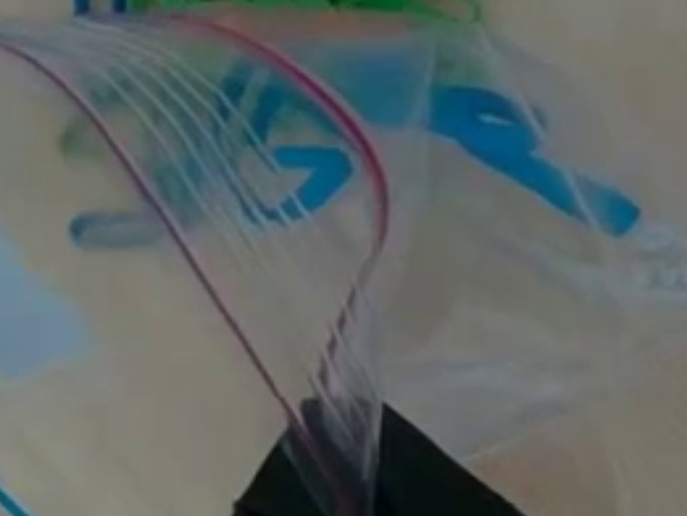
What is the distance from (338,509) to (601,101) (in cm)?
19.8

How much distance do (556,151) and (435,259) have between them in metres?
0.046

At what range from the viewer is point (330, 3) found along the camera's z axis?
0.847 ft

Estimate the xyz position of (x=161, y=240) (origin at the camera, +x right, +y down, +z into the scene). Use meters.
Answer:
(-0.065, -0.006, 0.301)

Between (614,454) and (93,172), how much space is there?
200mm

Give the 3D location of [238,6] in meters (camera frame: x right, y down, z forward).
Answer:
(-0.033, -0.077, 0.264)

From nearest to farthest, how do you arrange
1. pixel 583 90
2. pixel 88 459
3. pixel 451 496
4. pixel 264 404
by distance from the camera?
pixel 451 496
pixel 583 90
pixel 264 404
pixel 88 459

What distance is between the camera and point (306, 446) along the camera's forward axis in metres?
0.089

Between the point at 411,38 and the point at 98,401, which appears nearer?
the point at 411,38

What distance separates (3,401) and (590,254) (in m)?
0.235

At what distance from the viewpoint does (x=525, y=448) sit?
27.1 cm

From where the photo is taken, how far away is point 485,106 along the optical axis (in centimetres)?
25.2

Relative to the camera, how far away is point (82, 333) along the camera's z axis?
0.319 m

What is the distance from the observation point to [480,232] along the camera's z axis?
0.839 ft

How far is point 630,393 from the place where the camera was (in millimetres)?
258

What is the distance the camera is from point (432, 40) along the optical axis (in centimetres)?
25.5

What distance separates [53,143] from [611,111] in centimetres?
19.1

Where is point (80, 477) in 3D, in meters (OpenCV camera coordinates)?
(-0.106, 0.088, 0.331)

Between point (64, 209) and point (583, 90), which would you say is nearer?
point (583, 90)

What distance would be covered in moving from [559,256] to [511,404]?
0.048 meters

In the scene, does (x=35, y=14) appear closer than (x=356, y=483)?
No

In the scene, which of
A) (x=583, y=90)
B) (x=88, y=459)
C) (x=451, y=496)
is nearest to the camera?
(x=451, y=496)

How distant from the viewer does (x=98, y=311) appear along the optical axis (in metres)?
0.315
